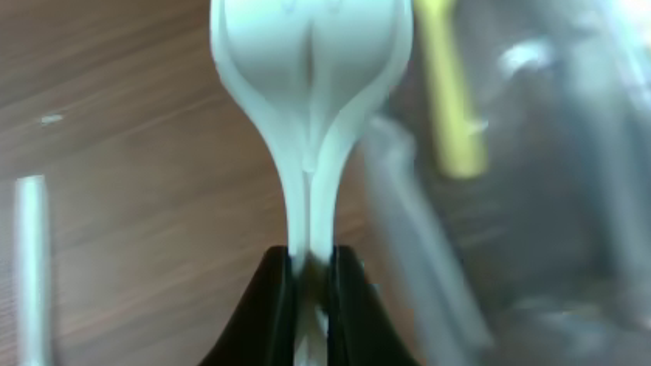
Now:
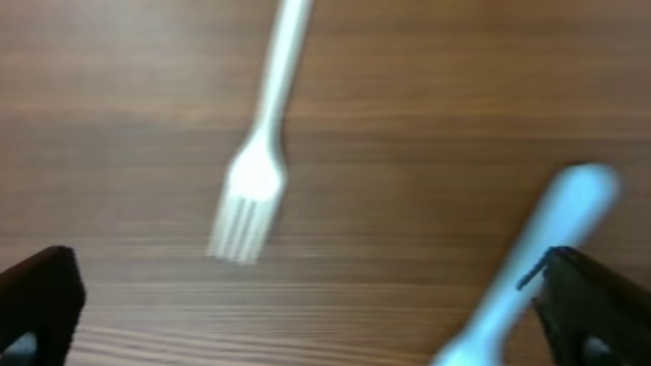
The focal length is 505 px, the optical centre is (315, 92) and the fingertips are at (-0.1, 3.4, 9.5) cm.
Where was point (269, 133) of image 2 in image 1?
[40, 361]
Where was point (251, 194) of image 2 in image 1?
out of view
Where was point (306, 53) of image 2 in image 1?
[57, 273]
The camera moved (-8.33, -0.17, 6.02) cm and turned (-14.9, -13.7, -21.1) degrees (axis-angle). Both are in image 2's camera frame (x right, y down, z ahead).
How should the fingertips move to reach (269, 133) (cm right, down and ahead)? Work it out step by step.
In image 1: (40, 361)
Lens distortion: small
With the camera's turn undone = (40, 361) rotated by (14.9, 13.7, 21.1) degrees = (150, 120)
Disparity in x = 150 - 269 = -119 px
Pixels from centre = 150 - 315 = -165 px
Depth = (focal length · move right - pixels from centre · move ahead) / disparity = (505 · (-8.33) - (-165) · 6.02) / (-119) = (-4206.65 - (-993.3)) / (-119) = -3213.35 / (-119) = 27.0 cm
Right of the camera = (x - centre x) · depth / focal length = (269 - 315) · 27.0 / 505 = -2.5 cm
Down from the camera = (y - centre y) · depth / focal length = (133 - 92) · 27.0 / 505 = 2.2 cm
From the fingertips = (right, down, depth) - fingertips = (-2.5, 2.2, 27.0) - (-0.1, 3.4, 9.5) = (-2.4, -1.2, 17.5) cm
Would the fingertips close on that exact spot? no
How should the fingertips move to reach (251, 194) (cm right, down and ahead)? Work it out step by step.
In image 1: out of view, so can't triangulate
Depth ≈ 27.0 cm
Right of the camera = (x - centre x) · depth / focal length = (251 - 315) · 27.0 / 505 = -3.4 cm
Down from the camera = (y - centre y) · depth / focal length = (194 - 92) · 27.0 / 505 = 5.5 cm
From the fingertips = (right, down, depth) - fingertips = (-3.4, 5.5, 27.0) - (-0.1, 3.4, 9.5) = (-3.3, 2.1, 17.5) cm
Would the fingertips close on that exact spot? no
